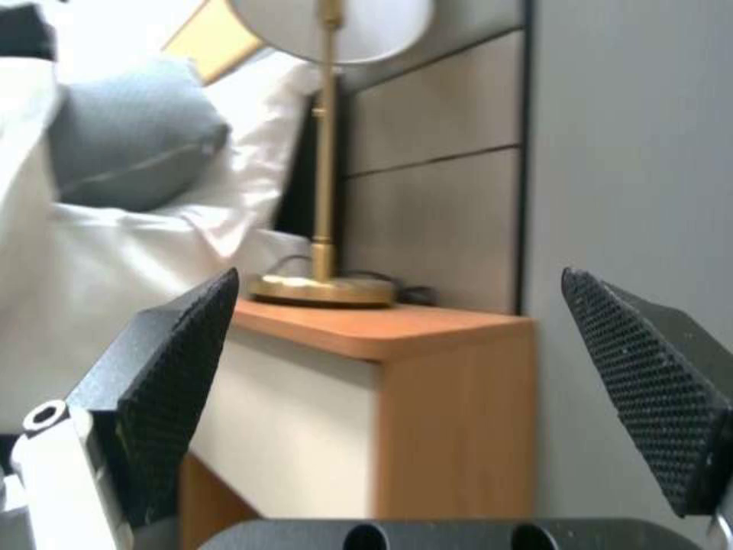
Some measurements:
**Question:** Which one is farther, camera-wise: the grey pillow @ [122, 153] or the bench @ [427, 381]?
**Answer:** the grey pillow

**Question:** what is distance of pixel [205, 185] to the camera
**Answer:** 58.6 cm

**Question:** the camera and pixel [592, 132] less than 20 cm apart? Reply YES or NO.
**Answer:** NO

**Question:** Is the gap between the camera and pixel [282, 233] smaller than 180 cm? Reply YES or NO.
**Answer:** YES

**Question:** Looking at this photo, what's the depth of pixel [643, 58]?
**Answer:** 35.5 cm

